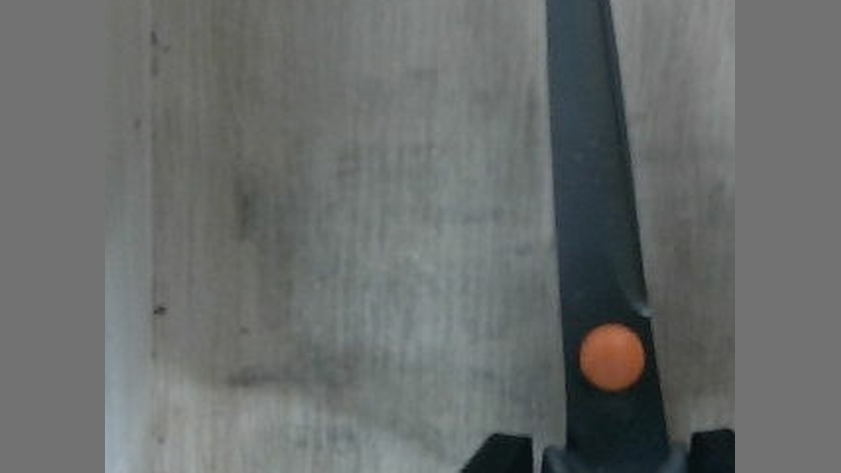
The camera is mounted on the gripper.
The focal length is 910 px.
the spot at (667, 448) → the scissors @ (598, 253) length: 3.3 cm
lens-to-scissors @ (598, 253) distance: 14.3 cm
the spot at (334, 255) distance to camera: 16.2 cm
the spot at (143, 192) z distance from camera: 16.1 cm
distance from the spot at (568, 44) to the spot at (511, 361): 5.6 cm
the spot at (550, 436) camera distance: 16.1 cm
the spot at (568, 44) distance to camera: 14.4 cm
